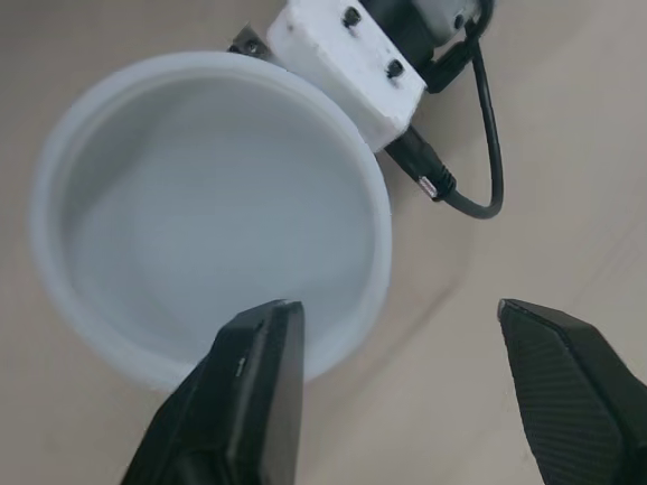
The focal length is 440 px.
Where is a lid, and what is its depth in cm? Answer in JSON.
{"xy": [203, 224], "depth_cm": 10.0}
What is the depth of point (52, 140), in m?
0.07
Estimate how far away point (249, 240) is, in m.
0.10
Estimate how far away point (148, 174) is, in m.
0.09
